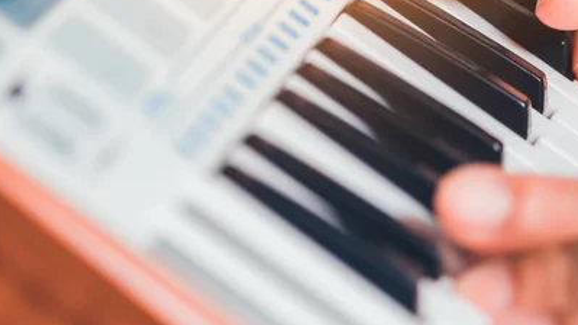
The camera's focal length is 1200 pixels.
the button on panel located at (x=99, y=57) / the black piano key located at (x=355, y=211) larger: the black piano key
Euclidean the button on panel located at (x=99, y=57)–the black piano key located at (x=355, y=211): 7 cm
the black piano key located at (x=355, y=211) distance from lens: 27 cm
